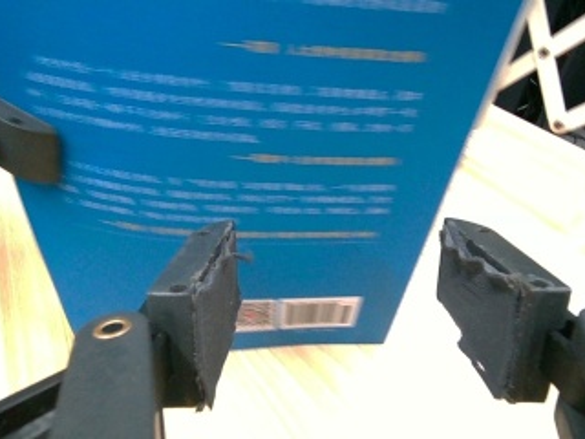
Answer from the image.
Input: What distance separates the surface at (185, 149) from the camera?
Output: Close to 141 mm.
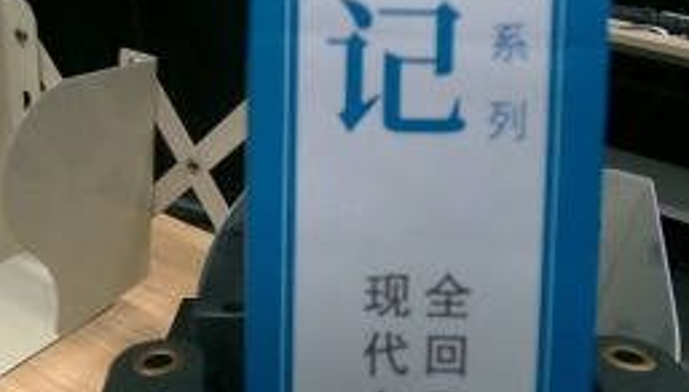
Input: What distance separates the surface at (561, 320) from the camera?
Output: Close to 59 mm.
